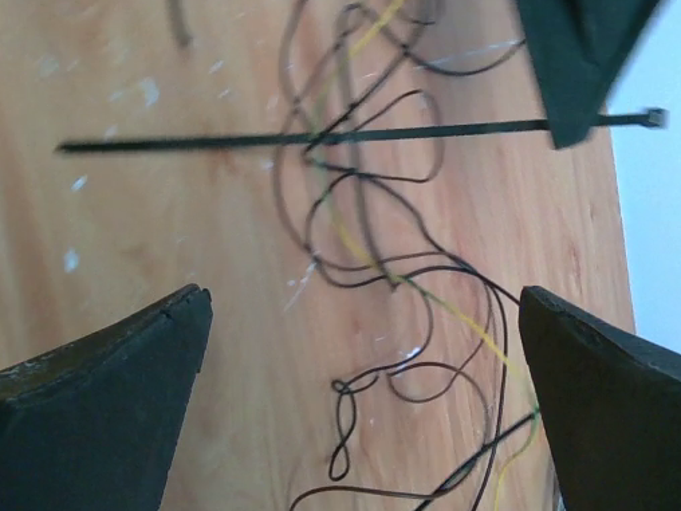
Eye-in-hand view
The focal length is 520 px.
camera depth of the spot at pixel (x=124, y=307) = 18.9 centimetres
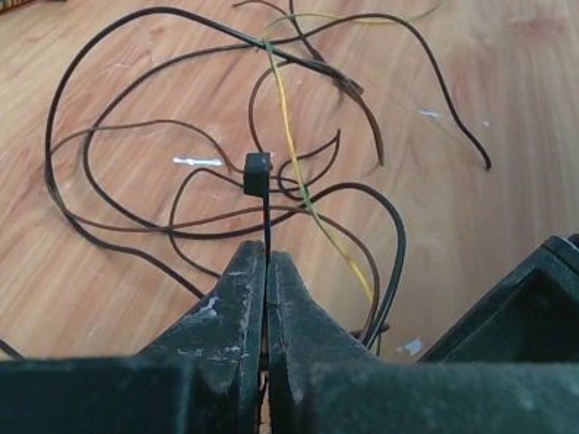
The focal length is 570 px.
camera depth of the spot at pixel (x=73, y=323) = 23.4 centimetres
